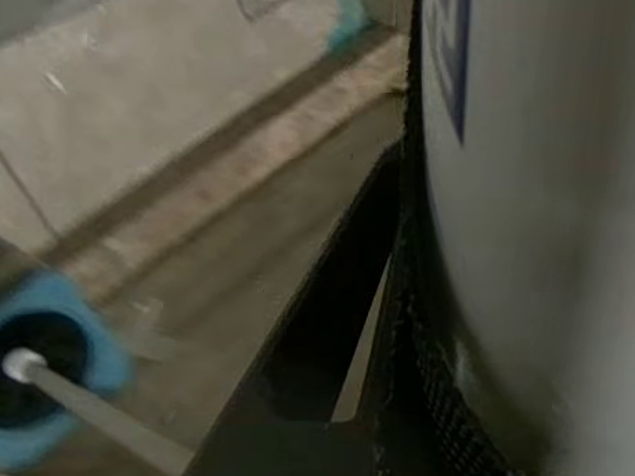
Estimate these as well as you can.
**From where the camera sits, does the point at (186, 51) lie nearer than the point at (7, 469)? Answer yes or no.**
No.

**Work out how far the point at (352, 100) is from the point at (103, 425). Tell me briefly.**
About 40.7 centimetres apart.

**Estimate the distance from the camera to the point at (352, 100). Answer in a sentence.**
Its depth is about 87.8 centimetres.

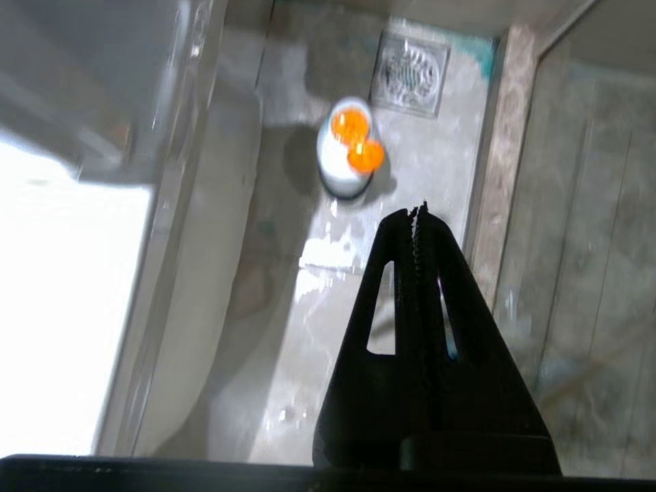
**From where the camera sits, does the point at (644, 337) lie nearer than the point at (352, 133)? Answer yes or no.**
No.

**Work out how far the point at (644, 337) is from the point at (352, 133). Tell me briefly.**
About 53.1 centimetres apart.

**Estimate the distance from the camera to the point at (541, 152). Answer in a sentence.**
Its depth is about 58.2 centimetres.

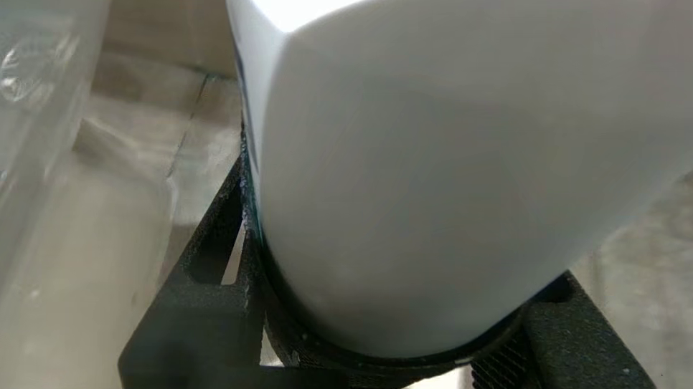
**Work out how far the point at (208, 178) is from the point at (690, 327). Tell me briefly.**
About 55.0 centimetres apart.

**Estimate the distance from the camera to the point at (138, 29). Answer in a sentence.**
Its depth is about 51.3 centimetres.

